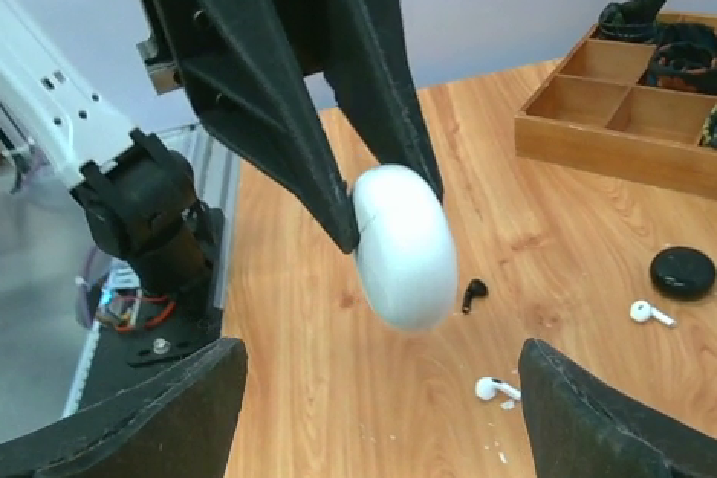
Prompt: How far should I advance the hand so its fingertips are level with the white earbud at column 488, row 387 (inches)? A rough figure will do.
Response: 5in

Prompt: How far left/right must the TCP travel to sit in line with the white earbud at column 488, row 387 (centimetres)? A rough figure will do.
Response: right 7cm

